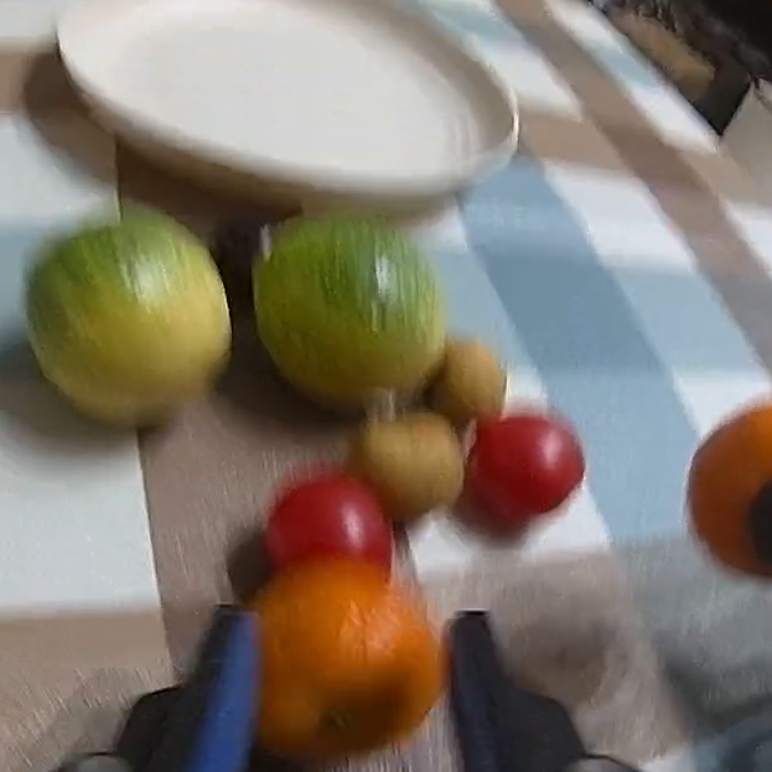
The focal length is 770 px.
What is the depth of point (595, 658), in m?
0.20
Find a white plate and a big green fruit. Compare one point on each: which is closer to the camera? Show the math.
White plate: at (291, 89), depth ≈ 31.1 cm
Big green fruit: at (125, 302), depth ≈ 15.9 cm
Depths: 15.9 < 31.1
Closer: big green fruit
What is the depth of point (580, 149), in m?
0.38
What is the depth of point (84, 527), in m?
0.17
